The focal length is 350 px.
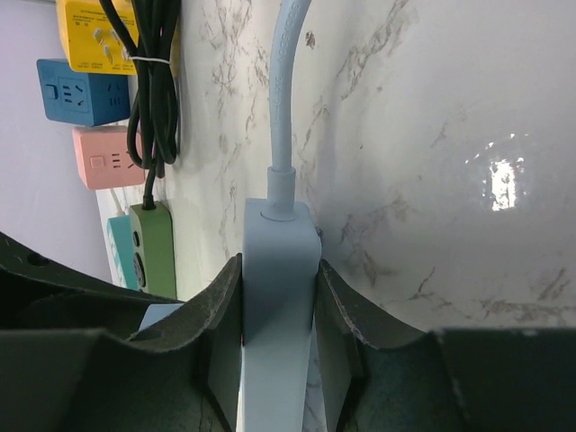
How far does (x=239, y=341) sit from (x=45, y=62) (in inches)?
14.29

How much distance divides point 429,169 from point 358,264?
0.162ft

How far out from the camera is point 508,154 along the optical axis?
0.090 m

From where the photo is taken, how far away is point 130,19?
0.274m

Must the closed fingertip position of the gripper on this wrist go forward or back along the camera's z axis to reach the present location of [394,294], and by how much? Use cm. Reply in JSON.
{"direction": "back", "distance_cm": 1.9}

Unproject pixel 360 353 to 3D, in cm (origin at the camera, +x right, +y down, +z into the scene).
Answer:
(1.3, 2.4, 6.2)

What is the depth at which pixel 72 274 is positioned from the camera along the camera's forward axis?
169 millimetres

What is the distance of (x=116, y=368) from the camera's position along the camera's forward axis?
1.60 inches

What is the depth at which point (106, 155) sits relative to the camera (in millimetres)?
364

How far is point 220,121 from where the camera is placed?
8.69 inches

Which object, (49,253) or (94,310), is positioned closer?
(94,310)

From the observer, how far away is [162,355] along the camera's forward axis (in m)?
0.047

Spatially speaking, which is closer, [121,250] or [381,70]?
[381,70]

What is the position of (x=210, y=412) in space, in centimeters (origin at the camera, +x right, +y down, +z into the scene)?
(-1.6, 4.2, 7.4)

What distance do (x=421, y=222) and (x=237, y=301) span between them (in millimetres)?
66

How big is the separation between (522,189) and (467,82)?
0.106 feet

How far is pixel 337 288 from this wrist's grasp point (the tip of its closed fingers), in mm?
46

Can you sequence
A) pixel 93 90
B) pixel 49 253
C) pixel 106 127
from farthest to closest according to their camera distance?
pixel 49 253 → pixel 106 127 → pixel 93 90

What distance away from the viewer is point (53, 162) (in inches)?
29.83

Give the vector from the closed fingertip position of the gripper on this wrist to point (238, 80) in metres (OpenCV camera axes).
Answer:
(-0.025, -0.096, 0.046)

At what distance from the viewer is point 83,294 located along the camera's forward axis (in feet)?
0.536

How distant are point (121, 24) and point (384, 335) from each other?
0.830 ft

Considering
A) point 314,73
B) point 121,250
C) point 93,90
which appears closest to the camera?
point 314,73

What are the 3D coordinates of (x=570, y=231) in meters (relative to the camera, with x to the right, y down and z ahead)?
(0.067, 0.004, 0.082)

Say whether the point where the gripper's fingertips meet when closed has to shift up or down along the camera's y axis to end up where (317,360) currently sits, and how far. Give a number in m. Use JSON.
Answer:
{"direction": "down", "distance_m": 0.051}

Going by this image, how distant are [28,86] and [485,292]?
913 millimetres
